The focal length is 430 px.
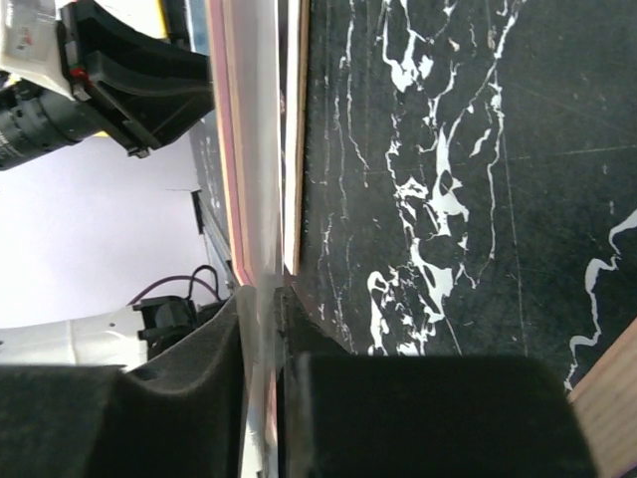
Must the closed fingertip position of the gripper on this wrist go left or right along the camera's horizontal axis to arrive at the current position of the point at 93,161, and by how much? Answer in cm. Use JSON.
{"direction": "left", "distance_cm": 36.5}

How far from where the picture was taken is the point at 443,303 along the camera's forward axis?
181mm

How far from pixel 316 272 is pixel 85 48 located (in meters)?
0.22

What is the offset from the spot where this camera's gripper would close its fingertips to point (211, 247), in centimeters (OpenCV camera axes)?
(-18.7, -0.3, 67.0)

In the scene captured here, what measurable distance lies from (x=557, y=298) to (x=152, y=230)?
796 millimetres

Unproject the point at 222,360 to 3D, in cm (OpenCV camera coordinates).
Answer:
(-1.9, 2.4, 8.5)

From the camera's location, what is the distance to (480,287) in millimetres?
158

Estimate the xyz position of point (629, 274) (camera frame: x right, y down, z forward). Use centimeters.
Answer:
(7.5, 0.9, 10.9)

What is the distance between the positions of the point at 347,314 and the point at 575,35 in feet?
0.65

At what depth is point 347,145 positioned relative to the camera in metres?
0.22

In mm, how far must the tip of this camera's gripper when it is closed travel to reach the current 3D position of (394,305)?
92

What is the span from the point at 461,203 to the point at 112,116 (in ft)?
0.88

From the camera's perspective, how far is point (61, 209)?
0.72 metres

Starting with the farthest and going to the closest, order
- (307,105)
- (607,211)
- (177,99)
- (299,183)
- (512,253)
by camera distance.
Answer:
1. (177,99)
2. (299,183)
3. (307,105)
4. (512,253)
5. (607,211)

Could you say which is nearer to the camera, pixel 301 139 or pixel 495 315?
pixel 495 315

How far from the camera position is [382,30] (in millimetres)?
171

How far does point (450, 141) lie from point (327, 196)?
11.4 centimetres

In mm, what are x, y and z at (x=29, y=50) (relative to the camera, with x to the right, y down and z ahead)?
(-175, -114, 246)

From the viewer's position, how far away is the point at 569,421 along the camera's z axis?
32 millimetres

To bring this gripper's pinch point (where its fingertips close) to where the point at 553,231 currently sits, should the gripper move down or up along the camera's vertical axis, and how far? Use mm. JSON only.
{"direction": "up", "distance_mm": 21}

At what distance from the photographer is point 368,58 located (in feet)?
0.60

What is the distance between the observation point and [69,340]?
48.2 centimetres

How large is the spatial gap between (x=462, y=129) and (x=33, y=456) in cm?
14.6

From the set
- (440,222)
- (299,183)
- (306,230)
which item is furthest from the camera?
(306,230)

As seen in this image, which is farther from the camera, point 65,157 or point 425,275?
point 65,157

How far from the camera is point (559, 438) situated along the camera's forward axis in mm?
32

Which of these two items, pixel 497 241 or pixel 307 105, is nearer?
pixel 497 241
